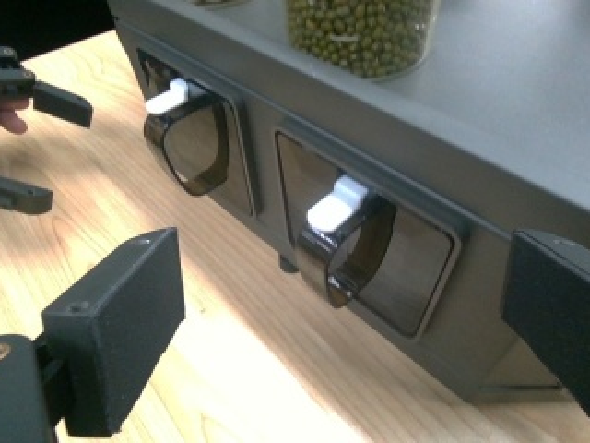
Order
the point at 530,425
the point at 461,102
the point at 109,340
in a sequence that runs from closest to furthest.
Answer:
1. the point at 109,340
2. the point at 461,102
3. the point at 530,425

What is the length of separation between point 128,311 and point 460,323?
120mm

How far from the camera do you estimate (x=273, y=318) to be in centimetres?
22.4

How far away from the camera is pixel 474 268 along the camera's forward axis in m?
0.124

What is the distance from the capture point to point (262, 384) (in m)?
0.201

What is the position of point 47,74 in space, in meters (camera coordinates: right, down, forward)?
(-0.258, -0.153, 0.425)

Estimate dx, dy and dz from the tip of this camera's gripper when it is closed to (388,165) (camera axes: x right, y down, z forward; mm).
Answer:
(17, -25, 16)

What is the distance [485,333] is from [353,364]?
0.272ft

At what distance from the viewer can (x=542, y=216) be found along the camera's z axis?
0.095 metres

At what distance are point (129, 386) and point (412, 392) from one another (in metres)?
0.158

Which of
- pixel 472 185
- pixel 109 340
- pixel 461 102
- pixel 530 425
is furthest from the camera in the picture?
pixel 530 425

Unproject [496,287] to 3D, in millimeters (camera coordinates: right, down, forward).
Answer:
(62, 20, 121)

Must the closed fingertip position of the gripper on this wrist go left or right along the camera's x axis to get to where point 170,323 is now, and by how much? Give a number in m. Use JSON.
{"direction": "left", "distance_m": 0.041}

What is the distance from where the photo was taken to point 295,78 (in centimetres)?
13.6

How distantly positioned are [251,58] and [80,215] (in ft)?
0.661

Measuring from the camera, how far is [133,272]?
2.94 inches

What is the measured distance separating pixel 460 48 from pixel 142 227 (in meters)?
0.218

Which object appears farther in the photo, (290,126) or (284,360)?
(284,360)

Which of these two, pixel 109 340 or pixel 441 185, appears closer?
pixel 109 340

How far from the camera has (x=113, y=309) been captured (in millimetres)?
68

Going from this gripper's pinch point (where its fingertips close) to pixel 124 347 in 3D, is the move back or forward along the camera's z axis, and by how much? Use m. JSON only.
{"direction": "back", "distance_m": 0.041}

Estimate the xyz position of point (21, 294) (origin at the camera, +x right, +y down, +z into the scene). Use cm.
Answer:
(-16.4, 4.4, 24.5)

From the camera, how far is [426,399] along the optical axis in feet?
0.626

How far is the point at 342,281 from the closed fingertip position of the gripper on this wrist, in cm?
6.7

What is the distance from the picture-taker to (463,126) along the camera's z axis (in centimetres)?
10.7

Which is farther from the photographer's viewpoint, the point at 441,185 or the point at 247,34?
the point at 247,34

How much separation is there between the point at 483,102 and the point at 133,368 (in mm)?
143
